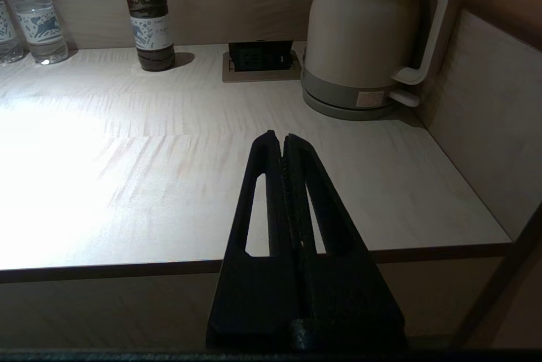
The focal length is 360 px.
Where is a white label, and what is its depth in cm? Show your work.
Position in the image: (151, 28)
Opposite edges: (134, 35), (168, 29)
Size in pixels = sqrt((168 - 134)^2 + (35 - 29)^2) = 35 px
Actual size: about 5.7 cm
Distance from the camera = focal length * actual size / size in pixels = 360 * 5.7 / 35 = 58.6 cm
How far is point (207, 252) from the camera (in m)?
0.33
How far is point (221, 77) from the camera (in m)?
0.61
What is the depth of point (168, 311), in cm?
36.2
